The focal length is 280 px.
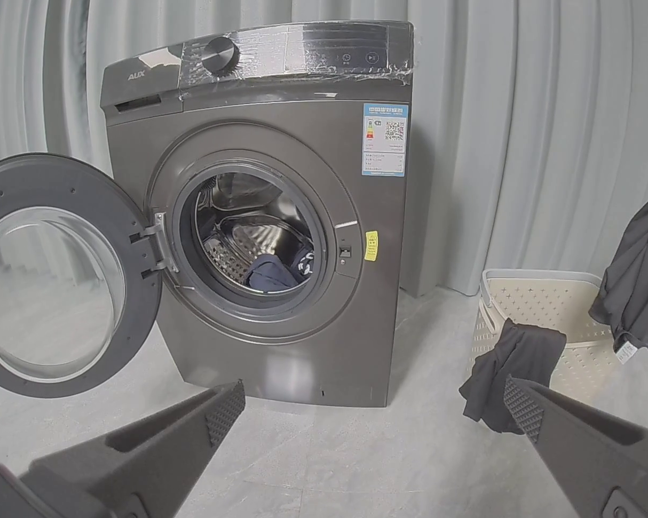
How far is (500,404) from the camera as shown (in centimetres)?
44.7

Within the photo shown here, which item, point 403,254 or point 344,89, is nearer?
point 344,89

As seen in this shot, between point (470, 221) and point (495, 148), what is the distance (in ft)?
0.998

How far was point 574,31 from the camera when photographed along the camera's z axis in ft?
1.783

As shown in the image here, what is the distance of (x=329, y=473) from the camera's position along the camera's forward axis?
540 millimetres

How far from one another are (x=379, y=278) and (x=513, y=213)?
0.814 meters

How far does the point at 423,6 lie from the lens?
67.2 cm

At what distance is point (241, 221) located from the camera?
33.49 inches

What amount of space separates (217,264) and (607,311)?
0.790 metres

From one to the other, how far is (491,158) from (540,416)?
3.371ft

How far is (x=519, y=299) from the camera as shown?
633 mm

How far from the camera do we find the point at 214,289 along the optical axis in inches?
23.65

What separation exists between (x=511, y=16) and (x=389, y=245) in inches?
37.01

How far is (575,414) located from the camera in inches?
2.11

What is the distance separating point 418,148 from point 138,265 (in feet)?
2.954

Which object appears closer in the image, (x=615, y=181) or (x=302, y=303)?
(x=302, y=303)

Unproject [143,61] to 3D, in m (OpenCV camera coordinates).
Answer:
(-0.344, -0.349, 0.394)

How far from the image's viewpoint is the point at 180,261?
1.869 ft

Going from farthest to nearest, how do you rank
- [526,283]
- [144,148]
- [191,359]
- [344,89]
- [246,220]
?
[246,220]
[191,359]
[526,283]
[144,148]
[344,89]

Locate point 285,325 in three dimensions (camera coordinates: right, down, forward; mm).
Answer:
(-85, 142, 589)

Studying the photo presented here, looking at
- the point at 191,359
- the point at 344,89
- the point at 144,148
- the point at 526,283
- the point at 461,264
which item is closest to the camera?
the point at 344,89

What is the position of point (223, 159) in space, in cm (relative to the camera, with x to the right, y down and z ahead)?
(-17.7, -16.9, 45.5)

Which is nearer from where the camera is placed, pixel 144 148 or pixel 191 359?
pixel 144 148
